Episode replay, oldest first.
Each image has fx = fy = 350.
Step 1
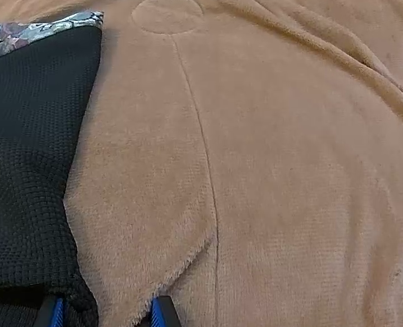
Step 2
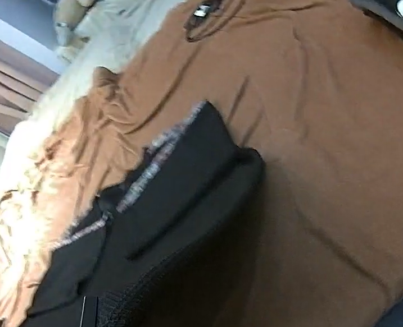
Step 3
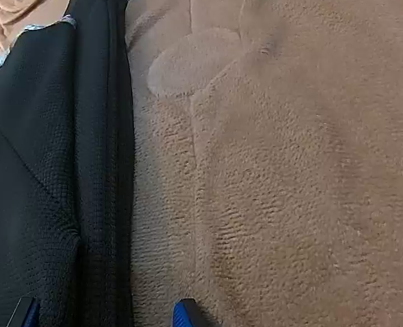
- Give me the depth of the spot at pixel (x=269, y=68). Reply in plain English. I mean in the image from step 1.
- The depth of the spot at pixel (x=269, y=68) is 7.7 inches.
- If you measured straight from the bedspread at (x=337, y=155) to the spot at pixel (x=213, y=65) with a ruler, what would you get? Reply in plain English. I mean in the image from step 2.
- Taking depth into account, the bedspread at (x=337, y=155) and the spot at pixel (x=213, y=65) are 14.4 inches apart.
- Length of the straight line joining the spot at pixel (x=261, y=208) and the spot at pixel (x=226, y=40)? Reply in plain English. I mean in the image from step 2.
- From the spot at pixel (x=261, y=208) to the spot at pixel (x=226, y=40) it is 15.5 inches.
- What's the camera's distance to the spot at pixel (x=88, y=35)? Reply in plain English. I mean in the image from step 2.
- Relative to the camera, the spot at pixel (x=88, y=35) sits at a depth of 66.7 inches.
